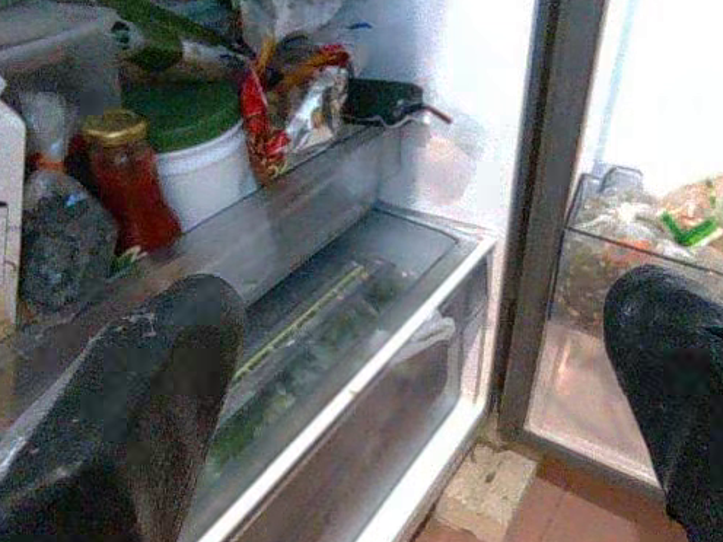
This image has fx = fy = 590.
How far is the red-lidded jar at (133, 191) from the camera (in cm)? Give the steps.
Real size ≈ 9.7 cm
Edge pixels: (107, 111), (152, 249)
Size in pixels = √((152 − 107)² + (249 − 111)²) = 145 px
Depth = focal length × real size / size in pixels = 590 × 9.7 / 145 = 39.5 cm
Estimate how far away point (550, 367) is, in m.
0.66
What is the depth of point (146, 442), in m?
0.06
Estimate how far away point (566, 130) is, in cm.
49.7
